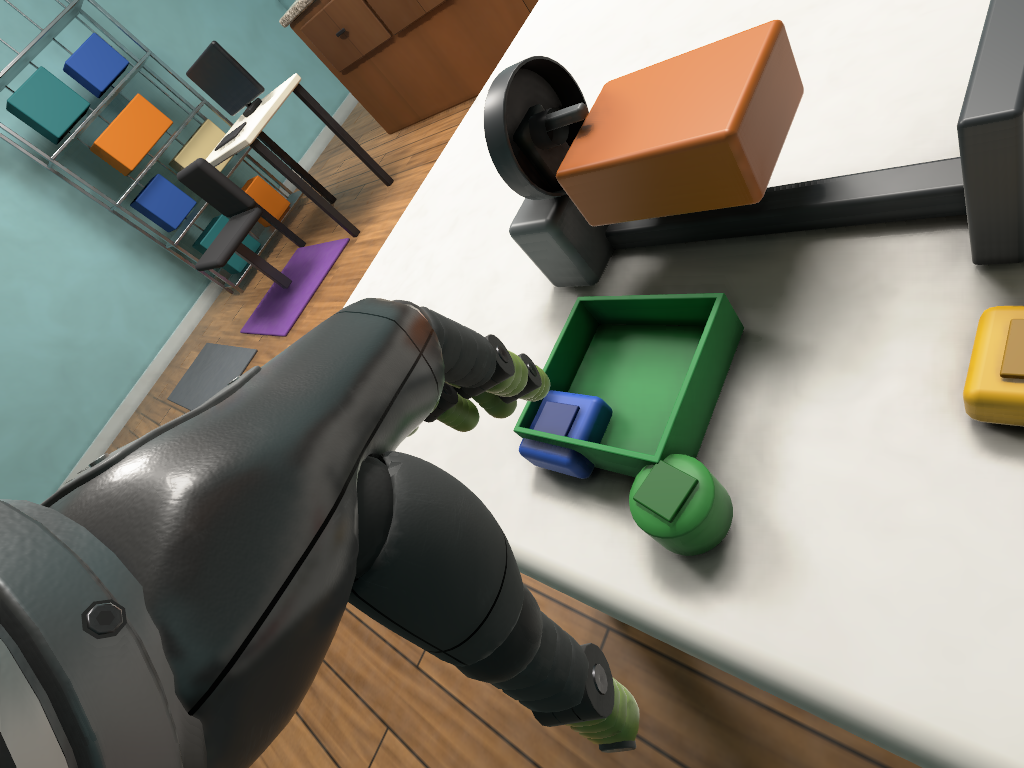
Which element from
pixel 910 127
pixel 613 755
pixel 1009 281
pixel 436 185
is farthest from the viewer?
pixel 613 755

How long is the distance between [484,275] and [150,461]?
1.619 ft

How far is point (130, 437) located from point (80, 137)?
2.141 m

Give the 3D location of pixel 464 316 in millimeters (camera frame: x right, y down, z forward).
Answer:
(-46, -65, 537)

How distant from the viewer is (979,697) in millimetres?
195

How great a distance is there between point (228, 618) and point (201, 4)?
18.827 feet

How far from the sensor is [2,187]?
12.042 ft

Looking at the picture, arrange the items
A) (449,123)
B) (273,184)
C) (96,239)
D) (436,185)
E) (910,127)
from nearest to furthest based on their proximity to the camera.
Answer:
(910,127) < (436,185) < (449,123) < (96,239) < (273,184)

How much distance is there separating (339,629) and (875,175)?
65.34 inches

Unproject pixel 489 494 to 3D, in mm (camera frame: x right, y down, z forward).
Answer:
(-16, 78, 391)

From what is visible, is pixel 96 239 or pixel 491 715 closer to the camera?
pixel 491 715

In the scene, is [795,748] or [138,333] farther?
[138,333]

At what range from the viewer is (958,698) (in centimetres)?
19.8

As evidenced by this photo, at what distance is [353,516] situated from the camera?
0.088m

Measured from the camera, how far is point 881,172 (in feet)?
1.025

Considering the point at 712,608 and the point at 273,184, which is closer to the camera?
the point at 712,608

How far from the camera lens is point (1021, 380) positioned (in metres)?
0.218

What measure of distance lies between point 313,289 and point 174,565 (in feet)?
10.927

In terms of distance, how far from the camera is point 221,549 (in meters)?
0.070

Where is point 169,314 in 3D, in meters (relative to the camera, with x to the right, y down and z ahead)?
(-2.701, -0.548, 4.389)

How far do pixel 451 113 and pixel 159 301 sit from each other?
2.749m

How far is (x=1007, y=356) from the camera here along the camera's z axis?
22.2 cm

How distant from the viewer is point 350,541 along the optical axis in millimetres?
86
